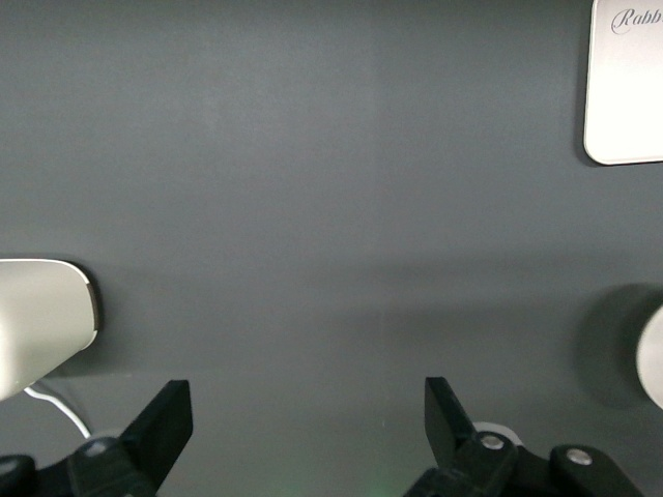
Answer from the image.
**Estimate the camera's range to pixel (638,50). Report lengths in centimeters. Number only.**
49.5

**Which is closer: pixel (119,404), pixel (270,101)?**
pixel (270,101)

**I'd like the distance from the camera to pixel (458,137). Report lengths in centimeters. Number only.**
52.0

**Please report the distance between the lens and pixel (25,194). Report lengths in centimeters. Number only.**
53.9

**Please tell me the depth of pixel (386,357) as seen from the camera. Report lengths in centimeters. Number only.**
58.7

**Let me check the distance from pixel (638,50) to pixel (386,357). Report lengths in centimeters. Number only.**
51.2

